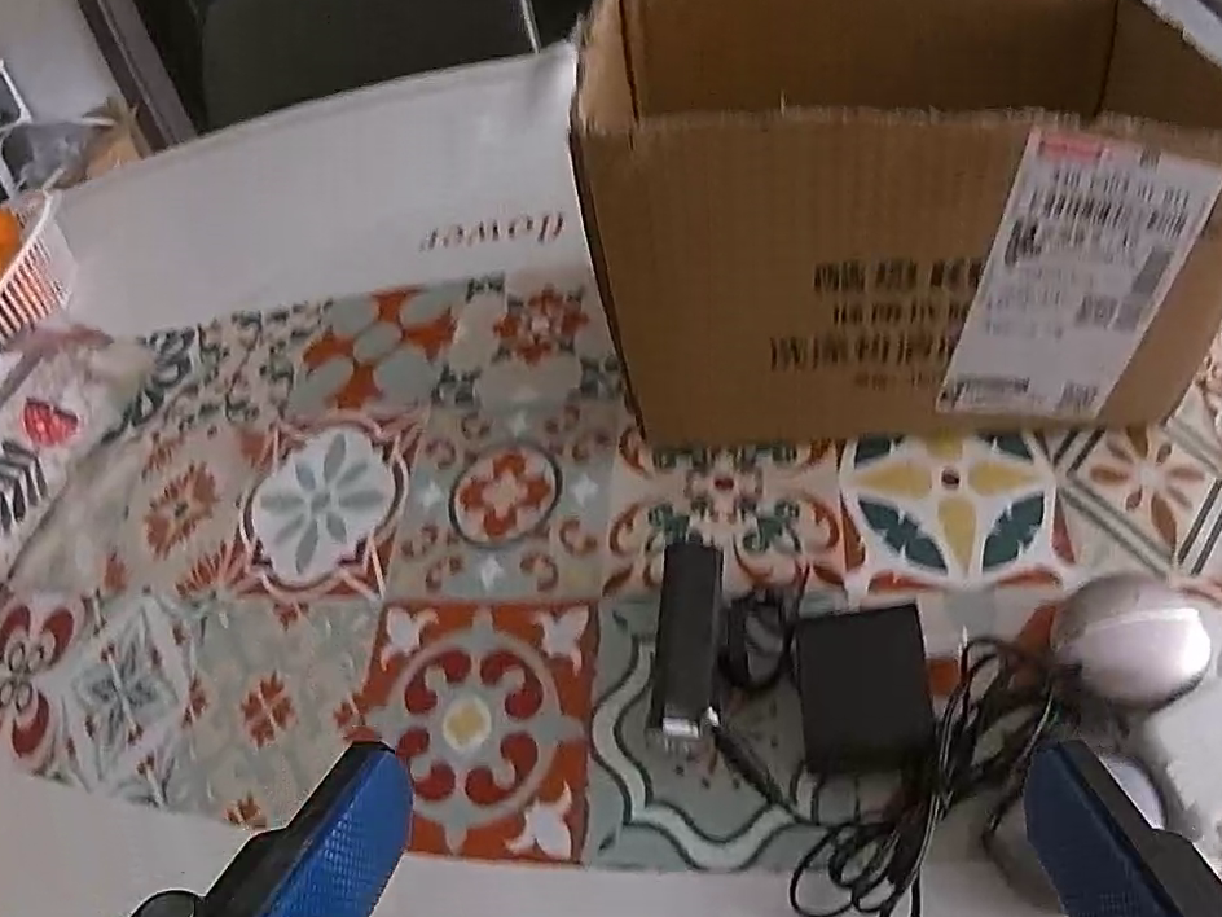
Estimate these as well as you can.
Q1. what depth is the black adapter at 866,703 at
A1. 24.1 centimetres.

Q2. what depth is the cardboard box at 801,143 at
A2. 20.3 centimetres.

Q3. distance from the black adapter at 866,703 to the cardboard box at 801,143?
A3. 16.8 centimetres.

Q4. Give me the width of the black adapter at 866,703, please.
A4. 4.1 centimetres.

